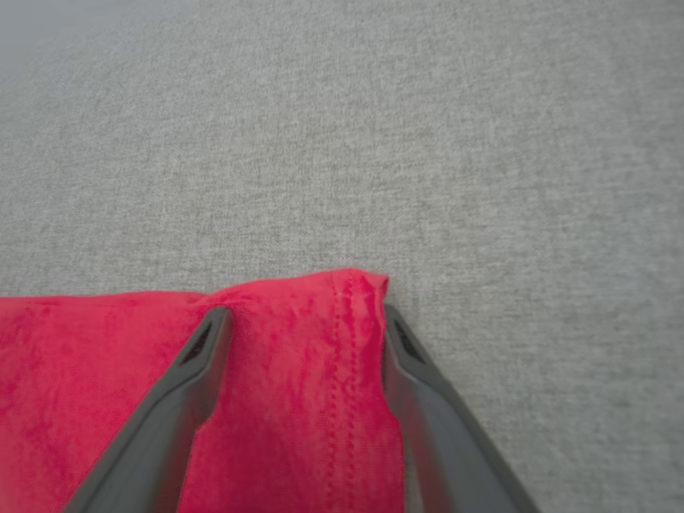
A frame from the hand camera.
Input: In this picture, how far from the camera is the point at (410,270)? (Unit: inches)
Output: about 4.1 in
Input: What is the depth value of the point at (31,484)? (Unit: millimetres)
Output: about 95 mm
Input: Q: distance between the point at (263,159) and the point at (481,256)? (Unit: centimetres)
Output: about 8.1 cm
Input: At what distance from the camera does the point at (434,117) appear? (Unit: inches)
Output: about 4.9 in
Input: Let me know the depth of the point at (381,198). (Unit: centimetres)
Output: about 11.4 cm
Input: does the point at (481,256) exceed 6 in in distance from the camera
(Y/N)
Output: N
